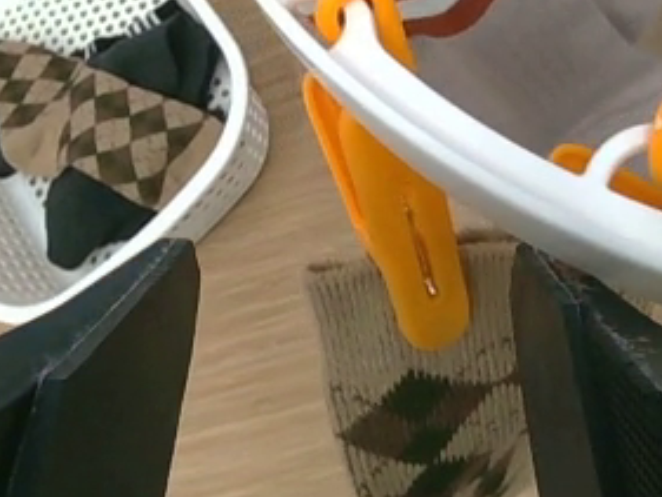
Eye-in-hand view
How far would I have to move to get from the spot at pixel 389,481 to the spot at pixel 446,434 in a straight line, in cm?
1.7 centimeters
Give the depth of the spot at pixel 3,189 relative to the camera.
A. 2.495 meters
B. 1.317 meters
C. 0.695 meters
C
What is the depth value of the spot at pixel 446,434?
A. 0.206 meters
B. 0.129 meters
A
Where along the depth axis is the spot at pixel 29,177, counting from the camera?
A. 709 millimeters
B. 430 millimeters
A
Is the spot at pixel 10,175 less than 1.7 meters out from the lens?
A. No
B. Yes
B
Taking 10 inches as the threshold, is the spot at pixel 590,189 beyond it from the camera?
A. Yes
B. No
B
